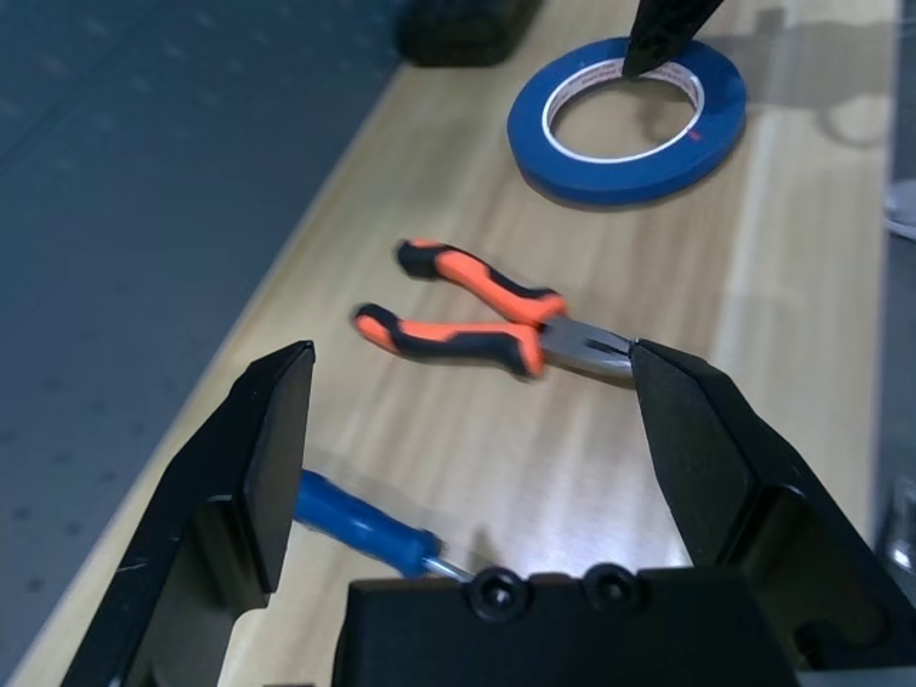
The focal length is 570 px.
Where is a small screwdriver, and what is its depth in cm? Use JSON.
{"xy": [358, 518], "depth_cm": 22.5}
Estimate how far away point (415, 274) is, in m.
0.313
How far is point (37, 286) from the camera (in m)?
0.223
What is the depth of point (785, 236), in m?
0.266
